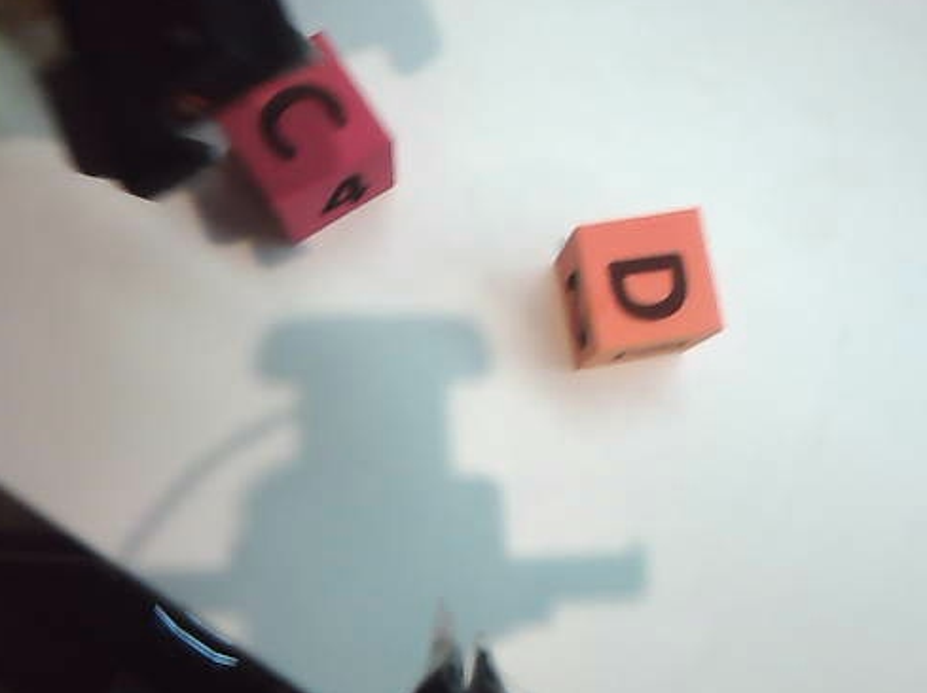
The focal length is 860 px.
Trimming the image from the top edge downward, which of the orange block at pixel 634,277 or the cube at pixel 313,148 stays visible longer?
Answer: the orange block
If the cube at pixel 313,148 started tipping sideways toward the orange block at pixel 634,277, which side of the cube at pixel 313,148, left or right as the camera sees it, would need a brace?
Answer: right
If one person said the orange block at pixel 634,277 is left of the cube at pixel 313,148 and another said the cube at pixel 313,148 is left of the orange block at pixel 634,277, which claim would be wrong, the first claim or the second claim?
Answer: the first claim
